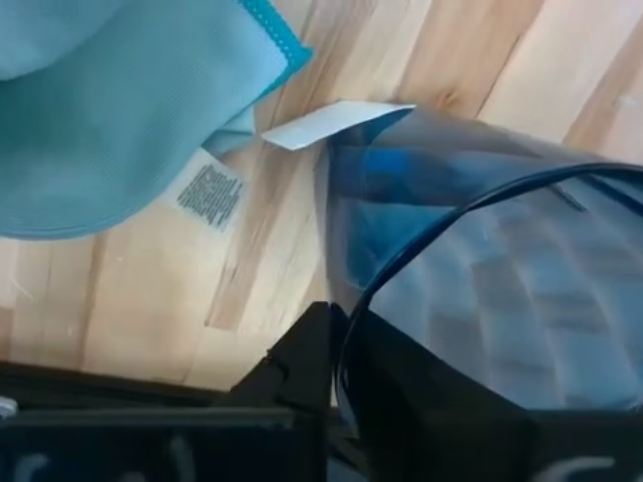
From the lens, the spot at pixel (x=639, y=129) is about 216 millimeters away.
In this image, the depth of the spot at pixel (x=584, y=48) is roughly 190 millimeters.
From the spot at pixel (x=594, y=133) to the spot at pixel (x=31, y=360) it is 299 millimeters.
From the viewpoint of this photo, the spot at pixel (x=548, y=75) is 193 millimeters away.
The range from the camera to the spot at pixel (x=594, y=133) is 212 millimeters.
